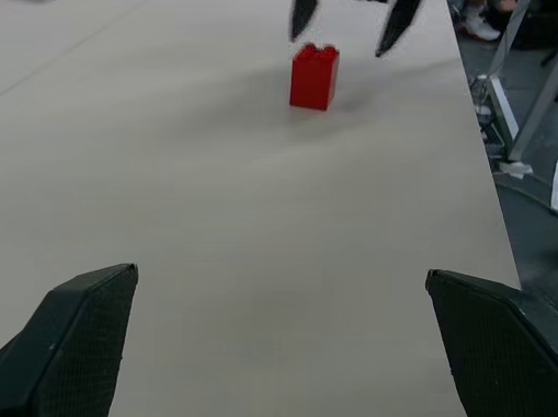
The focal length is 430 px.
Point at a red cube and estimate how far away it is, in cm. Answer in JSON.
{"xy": [314, 72], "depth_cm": 32.7}
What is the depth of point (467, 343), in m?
0.084
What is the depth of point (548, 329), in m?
0.067
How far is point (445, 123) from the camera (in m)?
0.318
